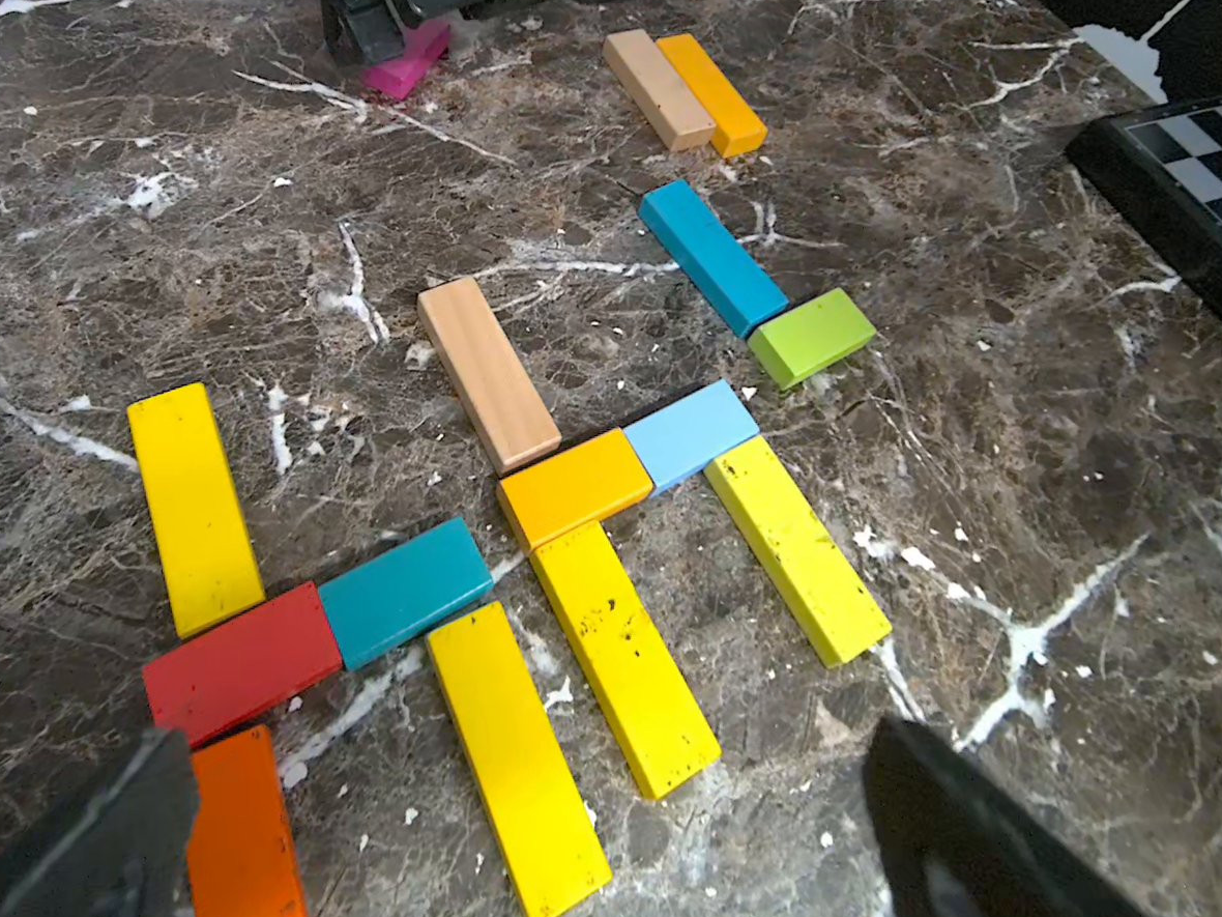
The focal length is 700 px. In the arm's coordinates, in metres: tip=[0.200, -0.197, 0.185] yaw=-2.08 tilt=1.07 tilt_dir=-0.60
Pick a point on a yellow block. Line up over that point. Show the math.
Yellow block: at (553, 853)
Spot straight below the gripper: (438, 814)
Error right in the picture ≈ 0.037 m
Error up in the picture ≈ -0.010 m
Picture right, in the arm's axes = (cos(yaw), sin(yaw)) = (cos(-2.08), sin(-2.08)) = (-0.487, -0.873)
Picture up, in the arm's axes = (-sin(yaw), cos(yaw)) = (0.873, -0.487)
Move = error right × picture right + error up × picture up = 0.037 × (-0.487, -0.873) + (-0.010) × (0.873, -0.487) = (-0.027, -0.027) m
Target = tip + move = (0.200, -0.197) + (-0.027, -0.027) = (0.173, -0.224) m
Length of the move = √((-0.027)² + (-0.027)²) = 0.038 m
Already lined up (within 0.02 m)? 0.038 ≥ 0.02, so no
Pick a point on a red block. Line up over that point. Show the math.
Red block: at (263, 654)
Spot straight below the gripper: (438, 814)
Error right in the picture ≈ -0.063 m
Error up in the picture ≈ 0.044 m
Picture right, in the arm's axes = (cos(yaw), sin(yaw)) = (cos(-2.08), sin(-2.08)) = (-0.487, -0.873)
Picture up, in the arm's axes = (-sin(yaw), cos(yaw)) = (0.873, -0.487)
Move = error right × picture right + error up × picture up = -0.063 × (-0.487, -0.873) + 0.044 × (0.873, -0.487) = (0.069, 0.034) m
Target = tip + move = (0.200, -0.197) + (0.069, 0.034) = (0.269, -0.163) m
Length of the move = √(0.069² + 0.034²) = 0.077 m
Already lined up (within 0.02 m)? 0.077 ≥ 0.02, so no
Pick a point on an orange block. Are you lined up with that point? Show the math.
Orange block: at (250, 905)
Spot straight below the gripper: (438, 814)
Error right in the picture ≈ -0.055 m
Error up in the picture ≈ -0.022 m
Picture right, in the arm's axes = (cos(yaw), sin(yaw)) = (cos(-2.08), sin(-2.08)) = (-0.487, -0.873)
Picture up, in the arm's axes = (-sin(yaw), cos(yaw)) = (0.873, -0.487)
Move = error right × picture right + error up × picture up = -0.055 × (-0.487, -0.873) + (-0.022) × (0.873, -0.487) = (0.008, 0.059) m
Target = tip + move = (0.200, -0.197) + (0.008, 0.059) = (0.208, -0.138) m
Length of the move = √(0.008² + 0.059²) = 0.060 m
Lined up (within 0.02 m)? 0.060 ≥ 0.02, so no
